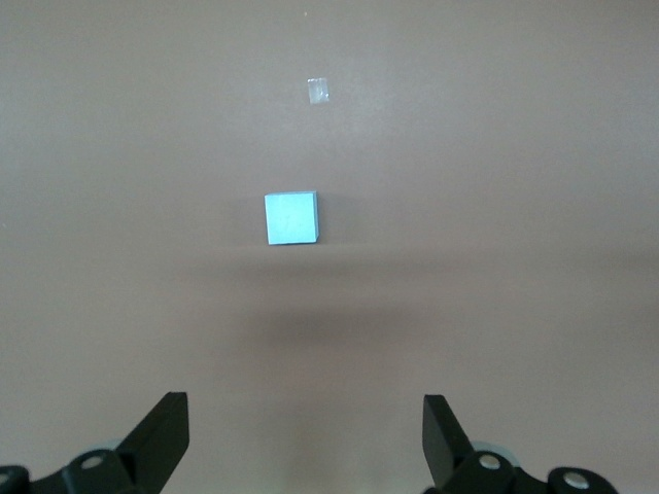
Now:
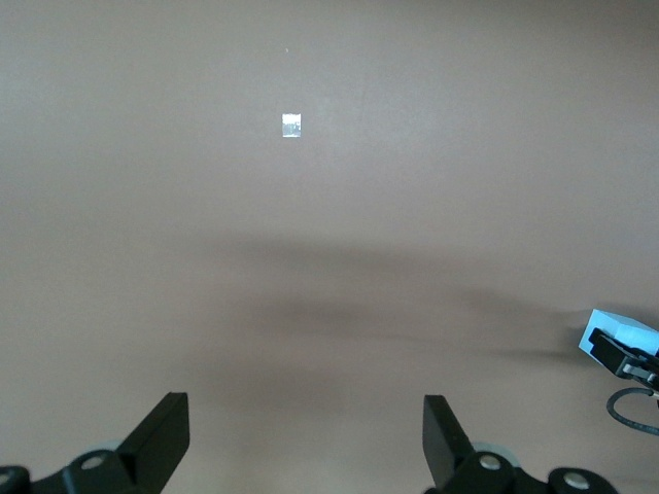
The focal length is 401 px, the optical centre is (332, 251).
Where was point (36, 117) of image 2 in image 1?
[55, 114]
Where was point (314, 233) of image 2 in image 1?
[352, 199]
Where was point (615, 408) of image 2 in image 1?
out of view
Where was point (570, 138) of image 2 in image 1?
[603, 69]
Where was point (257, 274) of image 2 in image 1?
[298, 249]
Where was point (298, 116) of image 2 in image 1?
[323, 80]
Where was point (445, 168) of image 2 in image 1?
[478, 116]
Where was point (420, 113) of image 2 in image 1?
[448, 63]
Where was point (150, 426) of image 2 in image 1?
on the gripper
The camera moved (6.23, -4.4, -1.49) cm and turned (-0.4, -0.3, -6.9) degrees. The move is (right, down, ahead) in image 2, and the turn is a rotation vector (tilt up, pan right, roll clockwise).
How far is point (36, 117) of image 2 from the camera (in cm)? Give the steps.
Same point in image 1: (55, 114)
Lens distortion: small
Corrected for the turn = (55, 114) rotated by (0.4, 0.3, 6.9) degrees = (76, 79)
Parallax in x = 76 − 36 = 40 px
Pixels from centre = 76 − 332 = -256 px
Depth = (focal length × move right − pixels from centre × move ahead) / parallax = (401 × 6.23 − (-256) × (-1.49)) / 40 = (2498.23 − 381.44) / 40 = 2116.79 / 40 = 52.9 cm
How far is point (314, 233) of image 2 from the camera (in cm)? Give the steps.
Same point in image 1: (352, 199)
Lens distortion: small
Corrected for the turn = (352, 199) rotated by (0.4, 0.3, 6.9) degrees = (360, 199)
Parallax in x = 360 − 314 = 46 px
Pixels from centre = 360 − 332 = 28 px
Depth = (focal length × move right − pixels from centre × move ahead) / parallax = (401 × 6.23 − 28 × (-1.49)) / 46 = (2498.23 − (-41.72)) / 46 = 2539.95 / 46 = 55.2 cm
